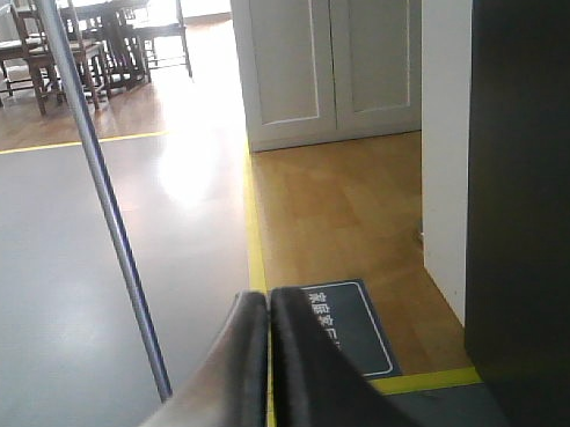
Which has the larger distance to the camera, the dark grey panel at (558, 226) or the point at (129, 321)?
point at (129, 321)
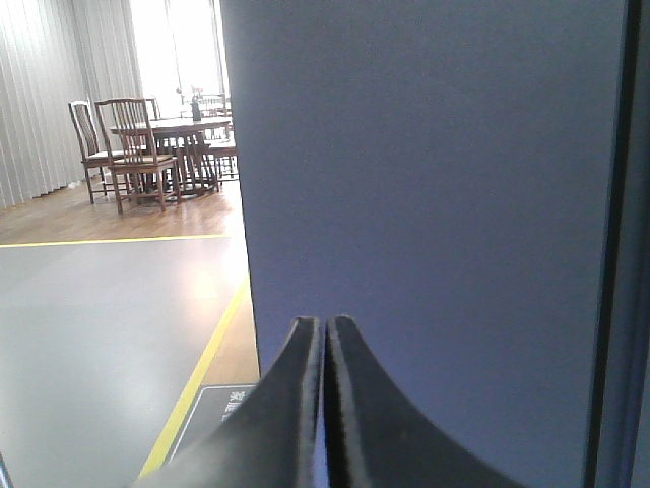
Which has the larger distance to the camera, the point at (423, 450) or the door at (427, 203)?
door at (427, 203)
